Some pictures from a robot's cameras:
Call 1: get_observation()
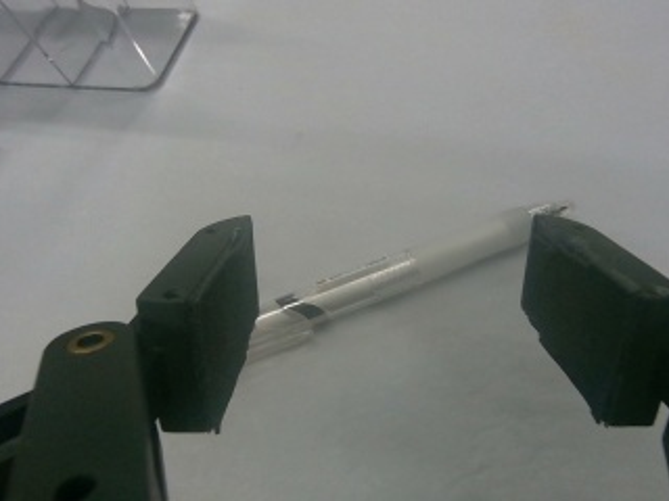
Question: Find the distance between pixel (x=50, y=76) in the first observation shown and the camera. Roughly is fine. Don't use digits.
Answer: two hundred twenty-two millimetres

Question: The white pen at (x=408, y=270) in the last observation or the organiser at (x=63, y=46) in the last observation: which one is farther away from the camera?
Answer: the organiser

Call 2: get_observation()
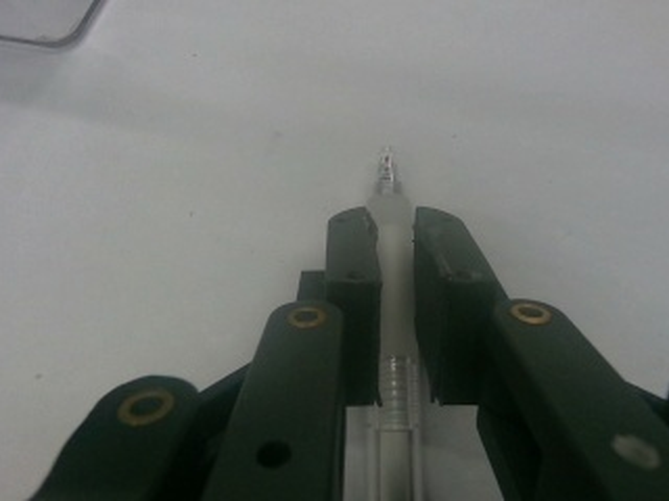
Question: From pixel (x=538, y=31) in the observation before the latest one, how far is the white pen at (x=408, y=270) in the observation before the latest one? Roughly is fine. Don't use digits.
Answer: one hundred twenty-eight millimetres

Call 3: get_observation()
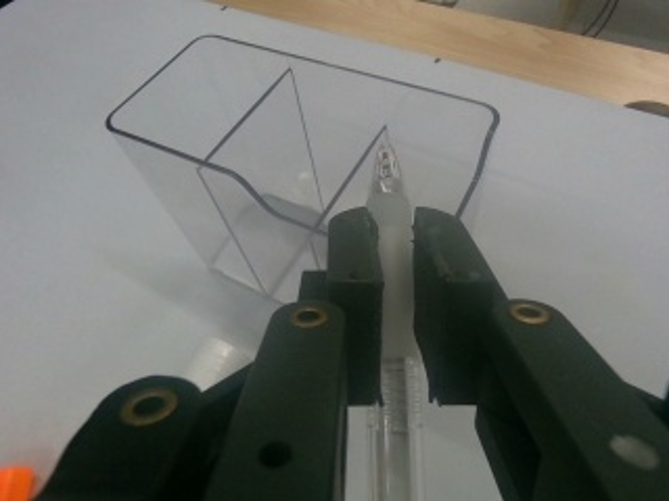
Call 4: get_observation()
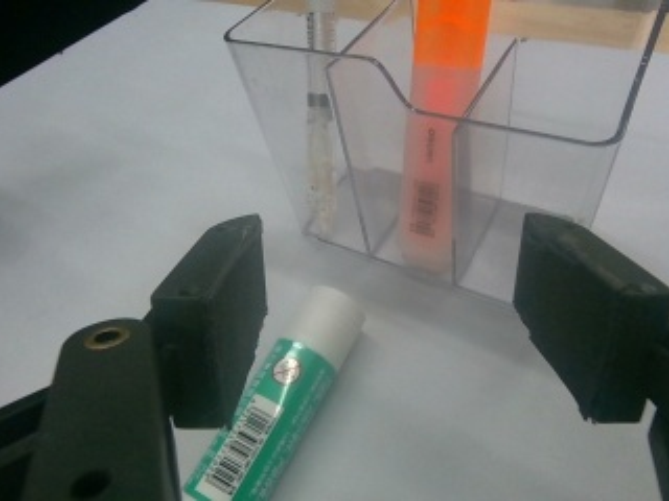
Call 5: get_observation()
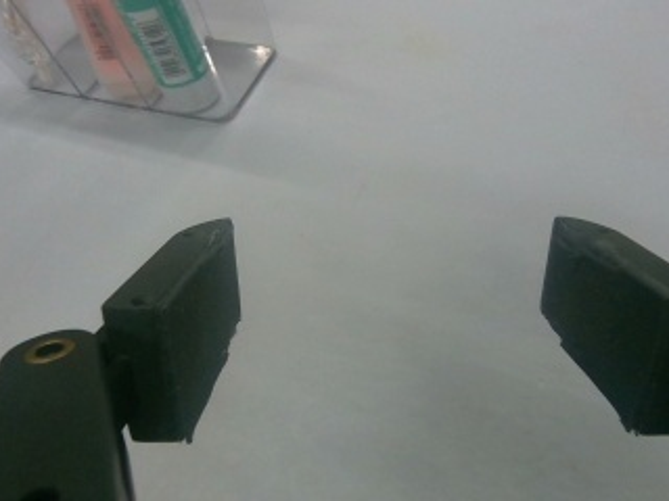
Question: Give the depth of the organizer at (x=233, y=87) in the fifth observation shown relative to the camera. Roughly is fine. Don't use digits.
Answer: two hundred twenty millimetres

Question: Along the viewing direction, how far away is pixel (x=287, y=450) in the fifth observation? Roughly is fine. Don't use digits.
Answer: one hundred thirty-three millimetres

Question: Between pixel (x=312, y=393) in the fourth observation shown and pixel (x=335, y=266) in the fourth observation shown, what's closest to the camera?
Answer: pixel (x=312, y=393) in the fourth observation shown

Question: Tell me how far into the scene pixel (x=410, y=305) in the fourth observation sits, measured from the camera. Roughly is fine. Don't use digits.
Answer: one hundred ninety-three millimetres

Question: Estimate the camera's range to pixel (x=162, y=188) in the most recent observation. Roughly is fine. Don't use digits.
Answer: one hundred ninety-seven millimetres

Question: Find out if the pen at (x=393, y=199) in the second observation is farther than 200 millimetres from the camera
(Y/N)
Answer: N

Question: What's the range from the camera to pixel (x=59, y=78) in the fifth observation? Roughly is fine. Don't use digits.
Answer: two hundred thirty-one millimetres

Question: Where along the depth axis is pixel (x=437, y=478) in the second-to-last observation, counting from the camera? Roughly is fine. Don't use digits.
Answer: one hundred forty-eight millimetres

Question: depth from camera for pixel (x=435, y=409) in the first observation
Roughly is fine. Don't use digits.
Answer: one hundred twenty-four millimetres

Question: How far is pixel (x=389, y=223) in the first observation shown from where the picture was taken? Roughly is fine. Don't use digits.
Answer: one hundred fifty-six millimetres

